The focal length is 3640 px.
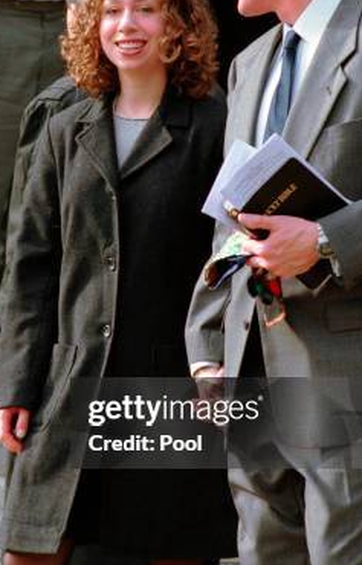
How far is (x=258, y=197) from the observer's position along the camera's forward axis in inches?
286

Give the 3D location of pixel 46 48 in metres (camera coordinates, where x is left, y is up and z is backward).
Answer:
(0.43, 0.75, -11.56)

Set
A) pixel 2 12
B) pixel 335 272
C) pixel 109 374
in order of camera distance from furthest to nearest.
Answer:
1. pixel 2 12
2. pixel 109 374
3. pixel 335 272

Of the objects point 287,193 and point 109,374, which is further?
point 109,374

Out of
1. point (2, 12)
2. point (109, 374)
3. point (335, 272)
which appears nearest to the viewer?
point (335, 272)

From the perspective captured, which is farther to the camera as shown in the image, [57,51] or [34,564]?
[57,51]

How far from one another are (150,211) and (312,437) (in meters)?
1.26

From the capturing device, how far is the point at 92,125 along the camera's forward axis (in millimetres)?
8724

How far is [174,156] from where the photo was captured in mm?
8671

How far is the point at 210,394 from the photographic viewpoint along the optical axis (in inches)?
317

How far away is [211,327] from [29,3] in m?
3.59

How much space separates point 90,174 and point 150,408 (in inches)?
22.7

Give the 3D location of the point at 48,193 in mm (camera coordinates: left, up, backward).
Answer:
(322, 217, -8810)

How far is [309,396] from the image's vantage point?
24.6 feet

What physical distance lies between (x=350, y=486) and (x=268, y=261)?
0.48 meters

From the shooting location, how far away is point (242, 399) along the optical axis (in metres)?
7.83

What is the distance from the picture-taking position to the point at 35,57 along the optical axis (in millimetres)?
11525

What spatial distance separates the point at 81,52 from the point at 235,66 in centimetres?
69

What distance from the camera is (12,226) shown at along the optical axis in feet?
29.8

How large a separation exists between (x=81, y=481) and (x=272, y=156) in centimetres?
157

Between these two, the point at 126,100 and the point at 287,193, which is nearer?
the point at 287,193

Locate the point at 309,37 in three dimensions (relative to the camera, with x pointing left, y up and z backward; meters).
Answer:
(-0.27, 0.52, -7.73)

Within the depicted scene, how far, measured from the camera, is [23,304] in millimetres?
8756
